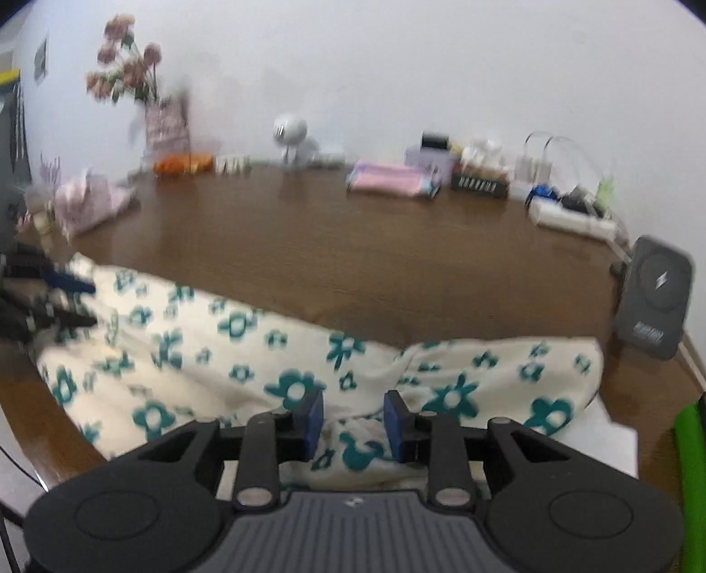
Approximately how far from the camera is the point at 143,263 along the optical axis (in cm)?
35.3

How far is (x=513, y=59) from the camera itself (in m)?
0.51

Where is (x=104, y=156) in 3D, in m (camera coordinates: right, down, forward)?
(-1.162, -0.647, 1.188)

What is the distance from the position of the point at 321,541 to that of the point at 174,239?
1.479ft

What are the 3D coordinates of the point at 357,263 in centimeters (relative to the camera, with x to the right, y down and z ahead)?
(0.5, -2.3, 33.9)

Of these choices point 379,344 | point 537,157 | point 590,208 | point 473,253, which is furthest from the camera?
point 537,157

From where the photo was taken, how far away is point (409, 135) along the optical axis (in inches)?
27.59

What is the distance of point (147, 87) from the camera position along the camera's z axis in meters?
0.77

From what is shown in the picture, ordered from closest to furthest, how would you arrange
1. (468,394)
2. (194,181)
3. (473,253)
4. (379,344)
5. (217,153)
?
1. (468,394)
2. (379,344)
3. (473,253)
4. (194,181)
5. (217,153)

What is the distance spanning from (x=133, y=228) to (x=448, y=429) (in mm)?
564

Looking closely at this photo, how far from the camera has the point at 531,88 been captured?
52.6cm

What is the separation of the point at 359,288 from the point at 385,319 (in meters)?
0.05

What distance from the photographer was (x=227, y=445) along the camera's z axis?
0.275ft

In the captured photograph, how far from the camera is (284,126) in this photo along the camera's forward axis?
27.61 inches

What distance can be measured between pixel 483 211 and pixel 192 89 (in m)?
0.95

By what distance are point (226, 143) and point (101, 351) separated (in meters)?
0.87

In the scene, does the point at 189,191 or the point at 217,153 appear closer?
the point at 189,191

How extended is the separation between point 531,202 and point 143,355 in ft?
1.89

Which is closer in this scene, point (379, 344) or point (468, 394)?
point (468, 394)

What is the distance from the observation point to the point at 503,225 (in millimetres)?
453

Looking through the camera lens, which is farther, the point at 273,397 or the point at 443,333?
the point at 443,333

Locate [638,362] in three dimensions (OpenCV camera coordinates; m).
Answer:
(0.246, 0.058, 0.208)

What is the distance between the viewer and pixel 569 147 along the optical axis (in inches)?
21.44
